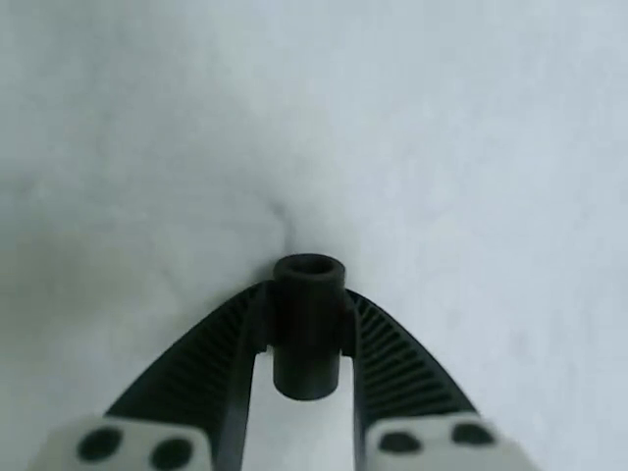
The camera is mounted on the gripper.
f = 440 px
The real-world distance between pixel (335, 429) and the upright black sleeve at (308, 329) is approximately 4.6 centimeters.
The range from the camera to the upright black sleeve at (308, 329) is 12.2 centimeters.
The real-world distance between pixel (580, 114) and pixel (25, 260) is approximately 15.8 centimeters.
